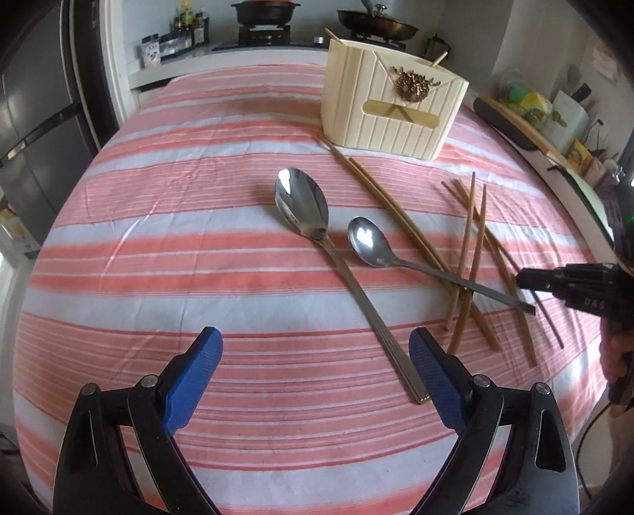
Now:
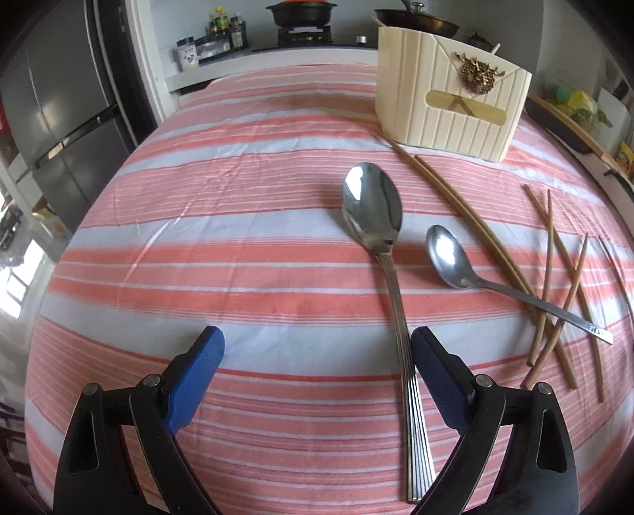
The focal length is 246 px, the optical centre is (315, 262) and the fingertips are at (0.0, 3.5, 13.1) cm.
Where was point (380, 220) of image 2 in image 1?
[311, 214]
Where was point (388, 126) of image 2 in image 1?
[328, 131]
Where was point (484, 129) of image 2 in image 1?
[417, 132]
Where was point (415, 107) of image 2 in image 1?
[352, 115]
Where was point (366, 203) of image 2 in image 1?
[297, 200]
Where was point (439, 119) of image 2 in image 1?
[374, 124]
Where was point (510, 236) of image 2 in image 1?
[432, 224]
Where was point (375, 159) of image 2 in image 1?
[313, 161]
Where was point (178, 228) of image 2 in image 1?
[148, 224]
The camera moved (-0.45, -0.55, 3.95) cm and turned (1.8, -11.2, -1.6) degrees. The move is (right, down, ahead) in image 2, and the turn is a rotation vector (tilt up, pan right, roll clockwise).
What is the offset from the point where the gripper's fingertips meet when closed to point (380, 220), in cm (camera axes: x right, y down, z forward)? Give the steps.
Match in image 1: (311, 214)
Lens distortion: too large to triangulate
Estimated depth ≈ 14.7 cm
Right of the camera = (x - centre x) · depth / focal length = (380 - 315) · 14.7 / 246 = 3.9 cm
Down from the camera = (y - centre y) · depth / focal length = (220 - 262) · 14.7 / 246 = -2.5 cm
From the fingertips = (right, down, depth) - fingertips = (3.9, -2.5, 14.7) - (0.0, 3.5, 13.1) = (3.9, -6.0, 1.6) cm
If I closed now, would that point be between the fingertips? no
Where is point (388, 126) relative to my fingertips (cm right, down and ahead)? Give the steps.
Match in image 1: (328, 131)
Lens distortion: too large to triangulate
Estimated depth ≈ 22.3 cm
Right of the camera ≈ 7.7 cm
Down from the camera ≈ -14.4 cm
From the fingertips = (right, down, depth) - fingertips = (7.7, -14.4, 22.3) - (0.0, 3.5, 13.1) = (7.7, -17.9, 9.2) cm
If I closed now, would that point be between the fingertips? no
